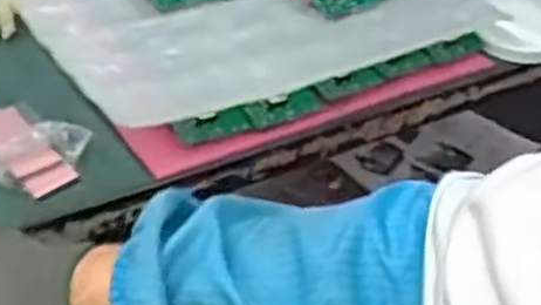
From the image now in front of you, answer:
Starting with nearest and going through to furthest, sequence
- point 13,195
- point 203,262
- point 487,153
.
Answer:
point 203,262 < point 13,195 < point 487,153

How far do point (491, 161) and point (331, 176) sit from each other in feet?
0.90

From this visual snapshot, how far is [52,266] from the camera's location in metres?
0.47

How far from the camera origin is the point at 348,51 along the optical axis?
85.3 centimetres

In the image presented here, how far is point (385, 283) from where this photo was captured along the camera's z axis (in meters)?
0.41

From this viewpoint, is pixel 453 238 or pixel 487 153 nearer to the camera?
pixel 453 238

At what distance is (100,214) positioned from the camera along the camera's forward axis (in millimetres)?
721

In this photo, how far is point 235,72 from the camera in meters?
0.81

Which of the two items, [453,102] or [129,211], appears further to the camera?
[453,102]

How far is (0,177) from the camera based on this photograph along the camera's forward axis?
0.71 meters

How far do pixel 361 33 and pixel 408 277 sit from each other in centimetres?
50.7

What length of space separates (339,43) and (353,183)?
31.5 centimetres

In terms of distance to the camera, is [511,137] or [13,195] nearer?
[13,195]

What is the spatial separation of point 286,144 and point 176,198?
0.33 metres

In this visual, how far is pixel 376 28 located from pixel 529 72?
0.586 feet

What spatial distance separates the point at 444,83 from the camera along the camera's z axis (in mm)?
886

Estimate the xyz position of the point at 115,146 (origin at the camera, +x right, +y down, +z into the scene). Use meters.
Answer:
(-0.132, -0.005, 0.755)

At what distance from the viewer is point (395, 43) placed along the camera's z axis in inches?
33.69

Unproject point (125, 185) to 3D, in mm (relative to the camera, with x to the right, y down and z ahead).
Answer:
(-120, 28, 735)

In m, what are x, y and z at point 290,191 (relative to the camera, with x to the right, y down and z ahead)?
(0.025, 0.048, 1.117)

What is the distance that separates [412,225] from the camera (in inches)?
16.19

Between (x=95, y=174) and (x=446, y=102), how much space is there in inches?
14.14

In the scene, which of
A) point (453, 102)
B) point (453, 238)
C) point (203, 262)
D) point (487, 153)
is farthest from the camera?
point (487, 153)
